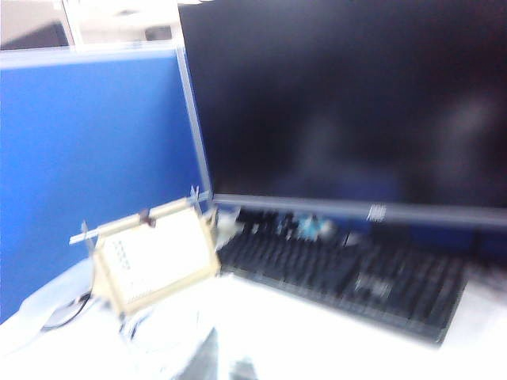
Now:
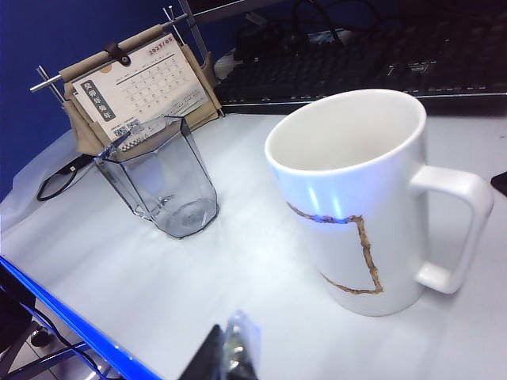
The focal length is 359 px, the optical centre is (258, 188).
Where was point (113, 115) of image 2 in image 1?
[130, 268]
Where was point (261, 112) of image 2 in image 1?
[253, 282]
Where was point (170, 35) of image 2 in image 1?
[192, 208]
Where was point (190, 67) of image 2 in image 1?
[202, 234]
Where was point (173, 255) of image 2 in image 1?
out of view
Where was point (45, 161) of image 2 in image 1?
[56, 291]
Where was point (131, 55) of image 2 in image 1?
[158, 220]
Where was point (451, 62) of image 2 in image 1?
[402, 294]
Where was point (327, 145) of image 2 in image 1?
out of view
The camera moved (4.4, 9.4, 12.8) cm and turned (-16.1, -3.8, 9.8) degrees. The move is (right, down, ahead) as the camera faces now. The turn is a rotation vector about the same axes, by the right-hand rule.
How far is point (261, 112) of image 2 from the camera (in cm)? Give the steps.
Match in image 1: (253, 282)
Lens distortion: small
Without the rotation = (253, 282) rotated by (16.1, 3.8, -9.8) degrees = (284, 177)
Shift in y = 177 − 112 = 65 px
Pixels from centre = 177 − 188 = -11 px
Depth = (focal length × move down − pixels from centre × move ahead) / shift = (359 × 9.4 − (-11) × 12.8) / 65 = (3374.6 − (-140.8)) / 65 = 3515.4 / 65 = 54.1 cm
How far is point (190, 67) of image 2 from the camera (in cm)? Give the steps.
Match in image 1: (202, 234)
Lens distortion: small
Without the rotation = (202, 234) rotated by (16.1, 3.8, -9.8) degrees = (226, 140)
Shift in y = 140 − 67 = 73 px
Pixels from centre = 140 − 188 = -48 px
Depth = (focal length × move down − pixels from centre × move ahead) / shift = (359 × 9.4 − (-48) × 12.8) / 73 = (3374.6 − (-614.4)) / 73 = 3989 / 73 = 54.6 cm
